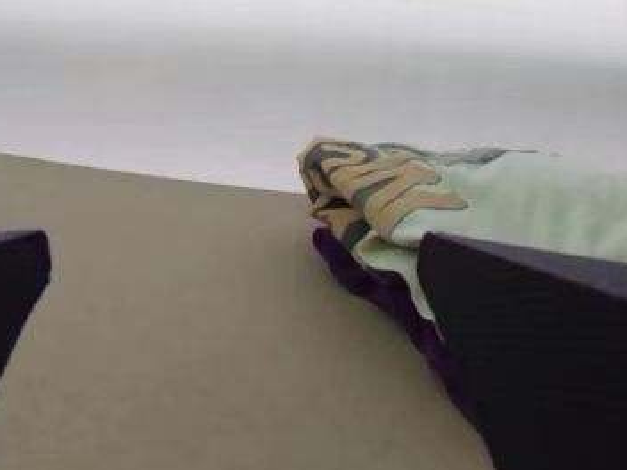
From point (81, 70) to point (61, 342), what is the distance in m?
0.392

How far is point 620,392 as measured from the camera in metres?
0.063

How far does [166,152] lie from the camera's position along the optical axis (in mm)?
647

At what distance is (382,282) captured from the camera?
38.7 centimetres

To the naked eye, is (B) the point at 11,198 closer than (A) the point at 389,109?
Yes

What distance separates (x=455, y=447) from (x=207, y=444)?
116 millimetres

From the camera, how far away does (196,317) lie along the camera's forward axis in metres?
0.370

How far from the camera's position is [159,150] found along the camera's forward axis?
0.646m

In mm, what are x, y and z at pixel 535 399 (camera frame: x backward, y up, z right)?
(-81, -24, 31)

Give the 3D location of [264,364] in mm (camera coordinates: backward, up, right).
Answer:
(-336, -73, -26)

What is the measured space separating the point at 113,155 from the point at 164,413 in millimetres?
431

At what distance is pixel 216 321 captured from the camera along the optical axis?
1.217 feet

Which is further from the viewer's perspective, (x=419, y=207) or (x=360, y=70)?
(x=360, y=70)

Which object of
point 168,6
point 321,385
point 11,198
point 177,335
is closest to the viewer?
point 321,385

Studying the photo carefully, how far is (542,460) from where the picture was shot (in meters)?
0.079

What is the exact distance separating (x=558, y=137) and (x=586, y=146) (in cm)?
3.8

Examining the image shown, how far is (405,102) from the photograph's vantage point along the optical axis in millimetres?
614

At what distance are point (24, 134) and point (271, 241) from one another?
36.3cm

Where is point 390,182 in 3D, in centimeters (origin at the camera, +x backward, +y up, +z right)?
(-39.2, 3.3, 5.0)

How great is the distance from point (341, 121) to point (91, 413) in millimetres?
426

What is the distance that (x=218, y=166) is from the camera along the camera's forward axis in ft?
2.134

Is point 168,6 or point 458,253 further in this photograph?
point 168,6

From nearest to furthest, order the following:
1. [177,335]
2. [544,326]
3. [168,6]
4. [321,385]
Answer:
[544,326] < [321,385] < [177,335] < [168,6]
